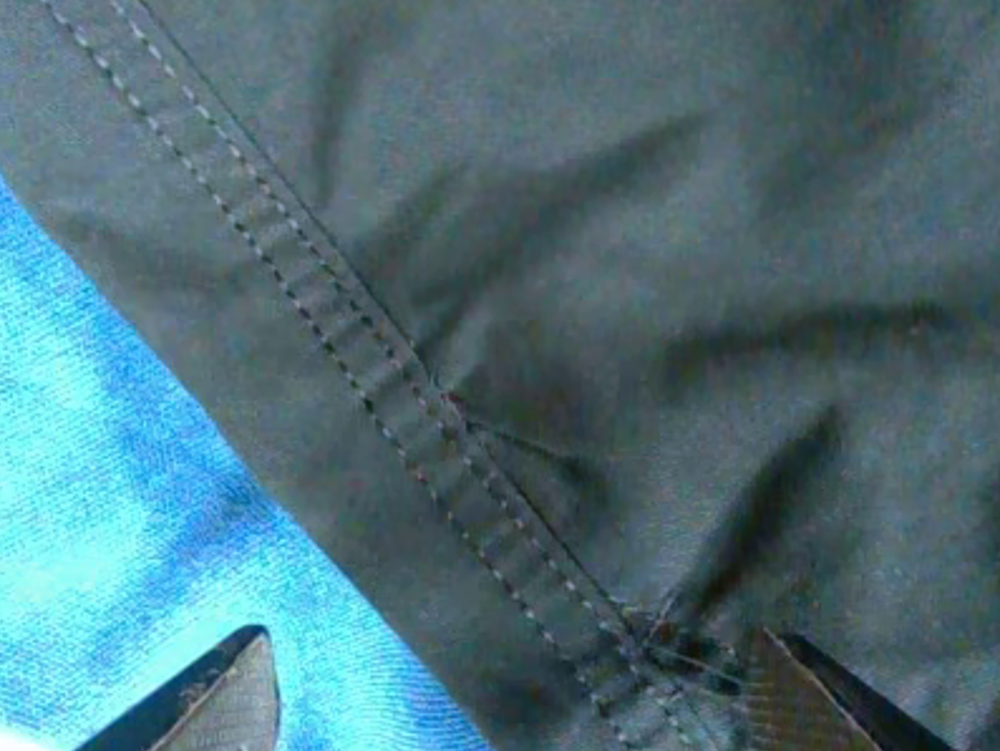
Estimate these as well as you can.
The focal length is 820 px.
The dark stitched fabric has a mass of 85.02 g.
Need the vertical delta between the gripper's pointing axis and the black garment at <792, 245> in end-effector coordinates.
Up by 32 millimeters.

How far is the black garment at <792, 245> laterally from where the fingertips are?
Right by 44 millimeters.

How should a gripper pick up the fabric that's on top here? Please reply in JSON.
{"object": "dark stitched fabric", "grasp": "pinch a raised fold gently between the two fingertips", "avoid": "pulling on the loose threads along the seam", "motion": "lift slowly so the cloth underneath is not dragged along"}

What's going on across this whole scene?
A dark grey or black piece of cloth fills most of the view, with two rows of stitching running diagonally along its seam and some puckers and loose threads near it. Bright blue fabric with a fine texture shows at the lower left. Two gripper tips poke in from the bottom, seemingly close to the cloth.

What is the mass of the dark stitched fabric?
The dark stitched fabric has a mass of 85.02 g.

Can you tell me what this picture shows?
It shows a close-up of dark, wrinkled fabric with a double-stitched seam, lying over a bright blue textured cloth, with two gripper tips at the bottom edge.

